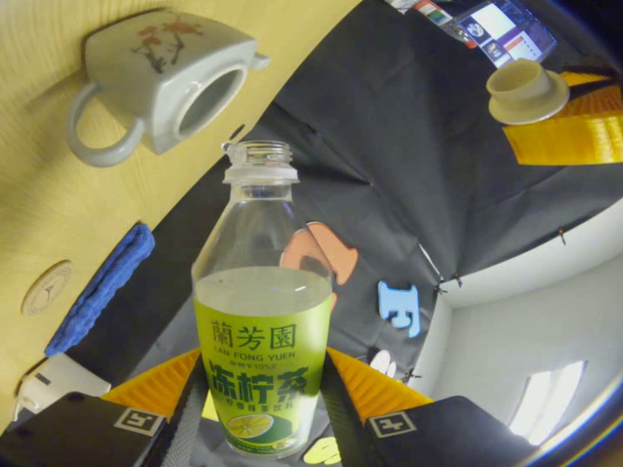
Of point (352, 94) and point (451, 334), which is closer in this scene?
point (352, 94)

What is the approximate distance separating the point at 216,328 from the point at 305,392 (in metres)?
0.055

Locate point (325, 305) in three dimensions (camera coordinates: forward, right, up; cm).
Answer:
(10.7, 0.6, -3.3)

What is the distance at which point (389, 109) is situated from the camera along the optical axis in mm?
735

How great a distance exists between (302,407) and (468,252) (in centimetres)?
151.5

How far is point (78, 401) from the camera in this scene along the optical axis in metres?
0.047

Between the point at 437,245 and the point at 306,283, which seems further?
the point at 437,245

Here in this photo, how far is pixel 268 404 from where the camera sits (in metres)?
0.094

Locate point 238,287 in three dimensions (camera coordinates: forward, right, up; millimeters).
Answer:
(93, -26, -23)

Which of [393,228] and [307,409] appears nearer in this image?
[307,409]

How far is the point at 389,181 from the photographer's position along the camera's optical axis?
1071 millimetres

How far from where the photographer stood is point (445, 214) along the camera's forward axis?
114.6 cm

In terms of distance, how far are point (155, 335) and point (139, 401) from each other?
581mm

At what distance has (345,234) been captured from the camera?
1.035 metres

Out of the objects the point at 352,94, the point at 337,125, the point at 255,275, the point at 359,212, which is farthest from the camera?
the point at 359,212

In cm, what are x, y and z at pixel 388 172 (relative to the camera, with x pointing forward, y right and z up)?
(103.1, 31.6, 27.4)

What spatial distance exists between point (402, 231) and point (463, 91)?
0.888 meters

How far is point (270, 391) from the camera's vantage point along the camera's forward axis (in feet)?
0.308

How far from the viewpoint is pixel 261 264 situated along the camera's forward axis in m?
0.098

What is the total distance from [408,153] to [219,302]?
3.230ft

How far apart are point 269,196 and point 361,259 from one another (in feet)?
3.292

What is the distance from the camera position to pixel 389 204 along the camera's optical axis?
1193 millimetres

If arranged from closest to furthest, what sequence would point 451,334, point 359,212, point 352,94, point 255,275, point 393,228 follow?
point 255,275, point 352,94, point 359,212, point 393,228, point 451,334
